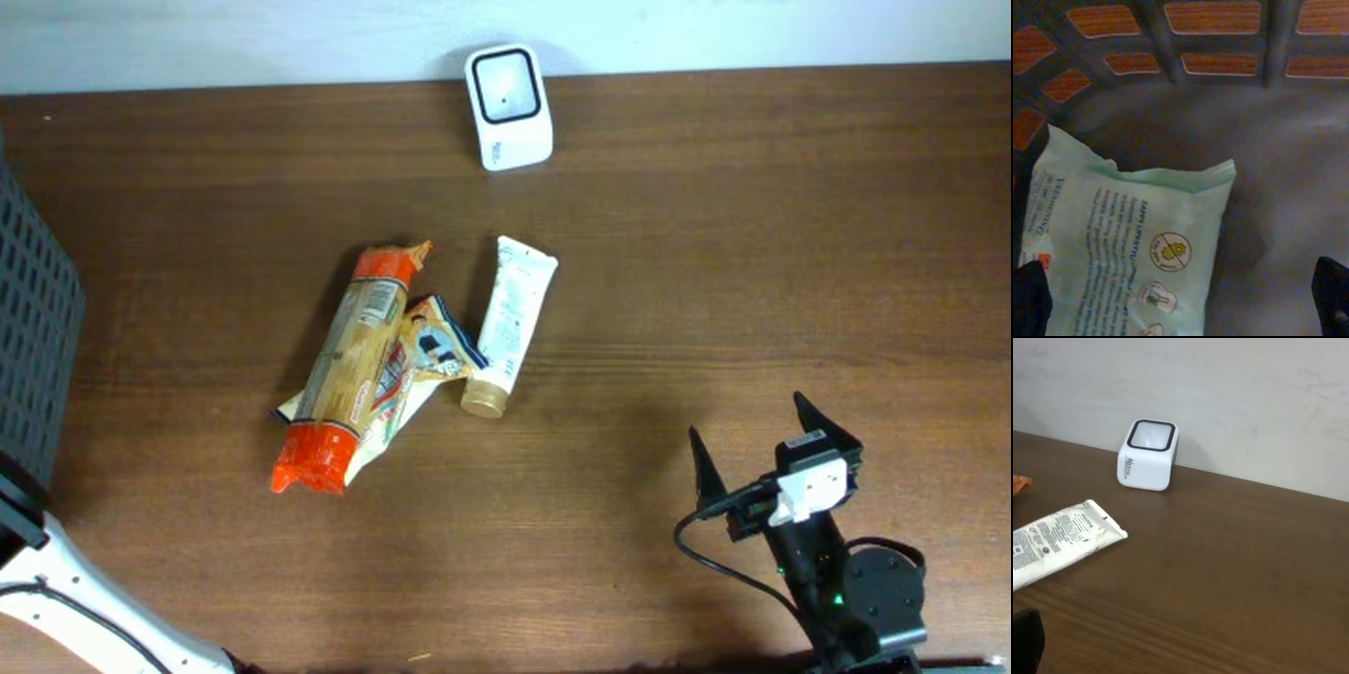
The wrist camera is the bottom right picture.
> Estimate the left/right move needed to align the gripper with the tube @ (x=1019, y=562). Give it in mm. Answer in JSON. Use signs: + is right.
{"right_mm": -175}
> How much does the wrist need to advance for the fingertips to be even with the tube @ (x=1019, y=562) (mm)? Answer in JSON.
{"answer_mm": 186}
